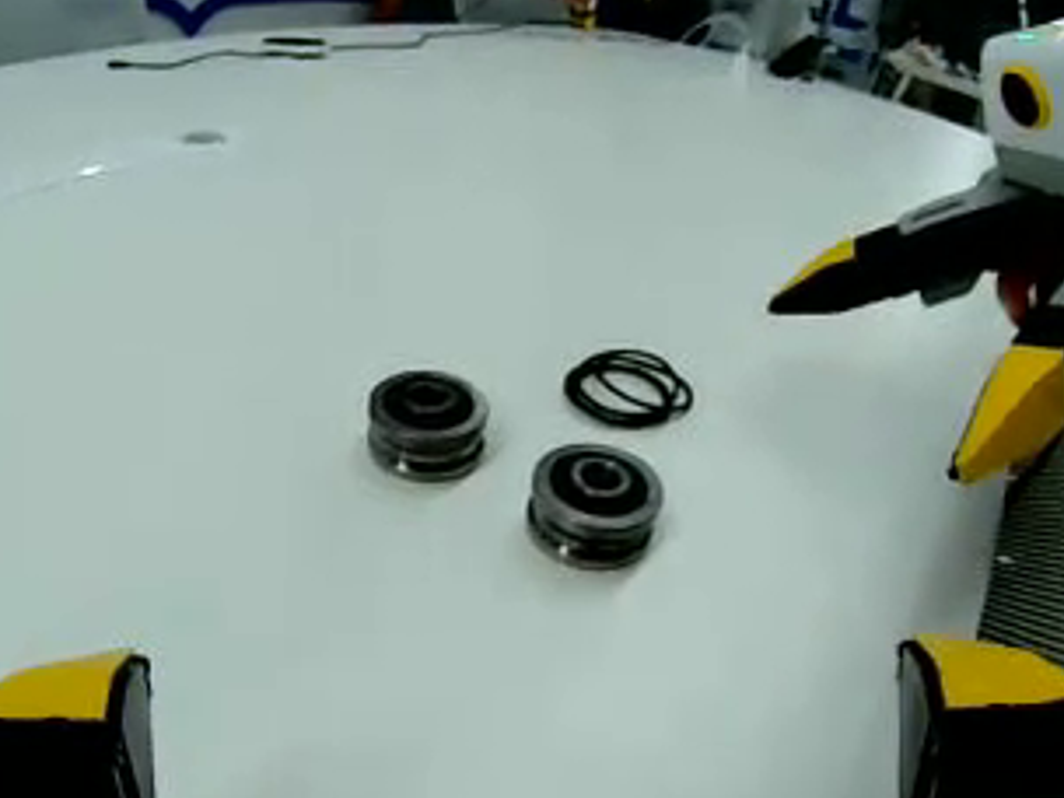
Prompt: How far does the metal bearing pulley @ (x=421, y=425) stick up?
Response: 2.0 cm

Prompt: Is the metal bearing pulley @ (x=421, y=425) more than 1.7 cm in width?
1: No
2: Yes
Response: 2

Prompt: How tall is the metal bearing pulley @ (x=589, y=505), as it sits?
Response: 2.0 cm

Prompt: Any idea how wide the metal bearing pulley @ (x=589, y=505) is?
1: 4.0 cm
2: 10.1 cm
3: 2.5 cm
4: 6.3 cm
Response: 1

